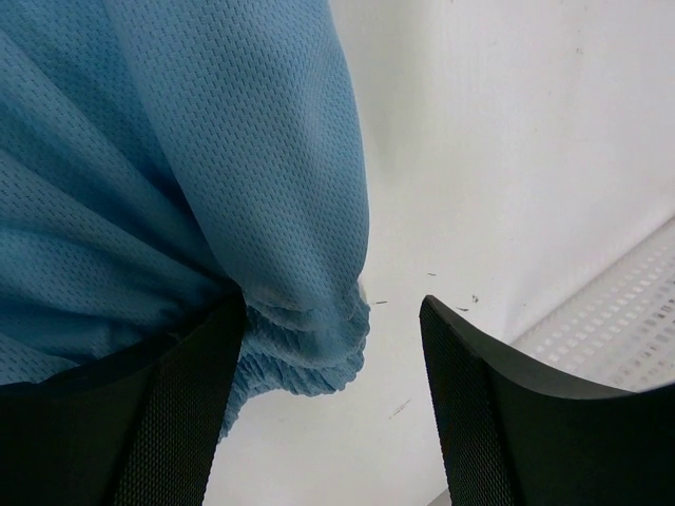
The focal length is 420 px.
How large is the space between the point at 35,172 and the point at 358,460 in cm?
28.9

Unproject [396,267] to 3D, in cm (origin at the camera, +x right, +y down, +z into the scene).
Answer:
(2.7, 0.7, 22.2)

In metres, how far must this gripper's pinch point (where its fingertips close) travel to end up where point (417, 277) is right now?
0.10

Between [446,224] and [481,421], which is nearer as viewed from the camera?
[481,421]

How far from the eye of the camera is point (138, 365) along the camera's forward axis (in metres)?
0.08

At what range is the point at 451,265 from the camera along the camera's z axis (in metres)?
0.25

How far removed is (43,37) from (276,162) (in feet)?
0.18

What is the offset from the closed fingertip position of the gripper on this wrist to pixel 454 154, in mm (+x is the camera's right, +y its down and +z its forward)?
(59, -69, 53)

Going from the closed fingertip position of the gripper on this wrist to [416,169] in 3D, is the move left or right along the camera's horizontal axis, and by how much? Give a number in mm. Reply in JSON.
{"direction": "right", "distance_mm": 39}

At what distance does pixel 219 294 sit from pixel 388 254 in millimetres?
107

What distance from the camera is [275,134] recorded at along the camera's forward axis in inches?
3.76

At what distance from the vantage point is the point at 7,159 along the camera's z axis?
0.273ft

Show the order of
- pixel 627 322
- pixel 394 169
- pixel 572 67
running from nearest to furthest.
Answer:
pixel 394 169 < pixel 572 67 < pixel 627 322

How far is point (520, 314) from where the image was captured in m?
0.33

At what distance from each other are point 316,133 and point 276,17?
0.03 m

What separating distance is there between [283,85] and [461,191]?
0.483 ft

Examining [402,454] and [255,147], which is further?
[402,454]

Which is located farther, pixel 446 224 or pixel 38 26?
pixel 446 224

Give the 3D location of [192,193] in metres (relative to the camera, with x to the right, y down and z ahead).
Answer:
(-0.037, -0.015, 0.099)

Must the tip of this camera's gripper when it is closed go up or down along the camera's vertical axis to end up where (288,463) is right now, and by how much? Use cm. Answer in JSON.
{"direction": "down", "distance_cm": 11.4}

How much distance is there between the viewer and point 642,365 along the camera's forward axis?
292mm

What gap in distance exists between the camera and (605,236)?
0.35m

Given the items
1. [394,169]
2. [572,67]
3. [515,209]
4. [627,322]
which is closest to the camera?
[394,169]

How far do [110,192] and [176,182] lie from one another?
15 mm

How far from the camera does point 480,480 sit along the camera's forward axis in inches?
3.15

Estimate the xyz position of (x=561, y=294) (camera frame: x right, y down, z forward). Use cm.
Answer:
(18.9, 3.5, 35.8)

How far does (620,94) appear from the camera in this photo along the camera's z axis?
255mm
